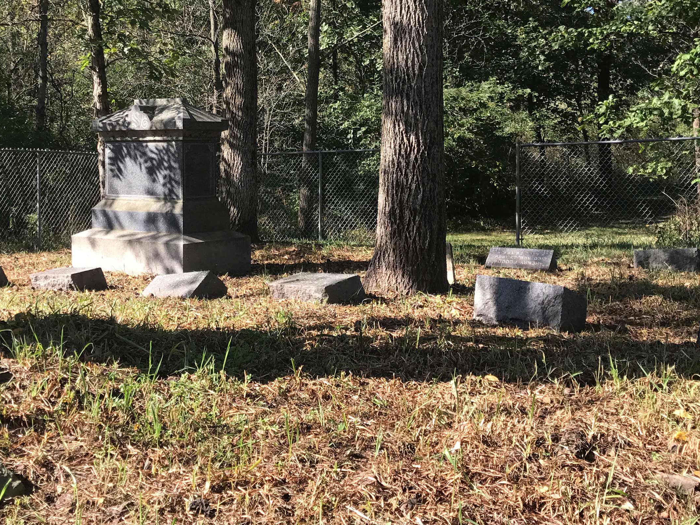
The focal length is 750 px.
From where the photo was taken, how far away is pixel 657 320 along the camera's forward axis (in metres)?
6.45

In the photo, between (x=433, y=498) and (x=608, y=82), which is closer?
(x=433, y=498)

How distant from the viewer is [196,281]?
729 cm

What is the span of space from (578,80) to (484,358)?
18819 mm

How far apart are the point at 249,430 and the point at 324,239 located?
11.1 metres

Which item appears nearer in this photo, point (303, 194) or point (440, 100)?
point (440, 100)

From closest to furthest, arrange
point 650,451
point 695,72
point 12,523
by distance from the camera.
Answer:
point 12,523 < point 650,451 < point 695,72

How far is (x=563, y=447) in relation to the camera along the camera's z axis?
135 inches

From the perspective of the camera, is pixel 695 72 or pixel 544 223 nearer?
pixel 695 72

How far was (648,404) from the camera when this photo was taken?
12.9 feet

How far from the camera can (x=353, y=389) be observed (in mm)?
4224

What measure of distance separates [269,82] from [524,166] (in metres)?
6.77

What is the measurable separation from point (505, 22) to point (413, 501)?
18.7m

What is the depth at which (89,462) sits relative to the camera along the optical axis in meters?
3.27

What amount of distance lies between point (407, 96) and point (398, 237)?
4.47 ft

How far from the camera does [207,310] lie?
6429 millimetres

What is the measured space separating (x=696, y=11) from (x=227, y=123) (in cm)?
876

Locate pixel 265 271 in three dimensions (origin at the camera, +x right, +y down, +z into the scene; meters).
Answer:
(-1.08, 0.11, 9.56)

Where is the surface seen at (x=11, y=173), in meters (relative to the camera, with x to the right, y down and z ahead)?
(-6.22, -1.63, 13.73)

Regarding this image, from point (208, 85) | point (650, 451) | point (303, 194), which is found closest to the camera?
point (650, 451)

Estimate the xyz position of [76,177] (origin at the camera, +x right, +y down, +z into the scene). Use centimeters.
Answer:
(-533, -166, 1460)

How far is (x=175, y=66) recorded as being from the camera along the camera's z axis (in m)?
17.9

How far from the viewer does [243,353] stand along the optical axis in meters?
4.64
